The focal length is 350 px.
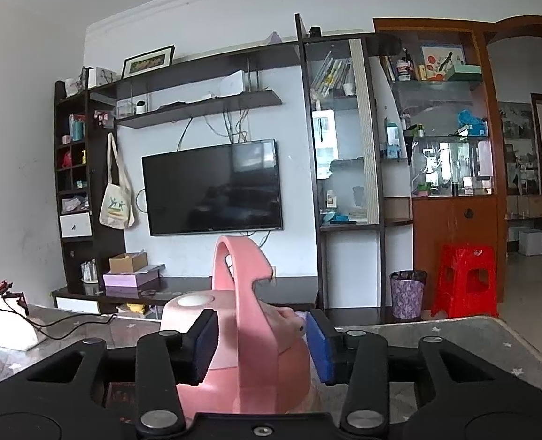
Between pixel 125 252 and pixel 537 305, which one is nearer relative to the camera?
pixel 537 305

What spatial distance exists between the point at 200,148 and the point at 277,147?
1.850 feet

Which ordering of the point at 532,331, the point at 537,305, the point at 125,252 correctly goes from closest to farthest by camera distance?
1. the point at 532,331
2. the point at 537,305
3. the point at 125,252

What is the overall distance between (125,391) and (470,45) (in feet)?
9.647

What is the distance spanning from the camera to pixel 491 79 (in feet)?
6.757

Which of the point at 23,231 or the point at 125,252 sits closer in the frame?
the point at 23,231

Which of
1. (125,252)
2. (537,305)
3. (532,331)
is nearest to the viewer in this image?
(532,331)

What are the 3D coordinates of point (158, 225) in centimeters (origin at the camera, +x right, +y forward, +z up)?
(-86.6, 261.1, -4.2)

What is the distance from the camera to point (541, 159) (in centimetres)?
350.2

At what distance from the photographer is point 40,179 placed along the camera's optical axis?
2.286 meters

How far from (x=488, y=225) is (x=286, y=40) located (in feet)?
6.325

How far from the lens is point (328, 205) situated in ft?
6.791

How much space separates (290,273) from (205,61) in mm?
1596

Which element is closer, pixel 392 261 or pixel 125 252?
pixel 392 261

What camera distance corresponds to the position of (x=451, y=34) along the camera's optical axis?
7.066ft

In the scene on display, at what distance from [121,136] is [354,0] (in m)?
2.152

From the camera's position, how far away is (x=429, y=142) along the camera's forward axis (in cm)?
238.0

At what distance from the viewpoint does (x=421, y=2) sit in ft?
7.065

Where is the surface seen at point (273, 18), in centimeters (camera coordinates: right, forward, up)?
(2.3, 236.3, 154.4)

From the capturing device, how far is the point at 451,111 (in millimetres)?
2331

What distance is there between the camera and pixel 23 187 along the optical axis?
2.109m

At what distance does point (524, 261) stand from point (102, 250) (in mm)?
4169

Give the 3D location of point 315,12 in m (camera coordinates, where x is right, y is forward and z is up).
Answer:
(0.344, 2.306, 1.568)
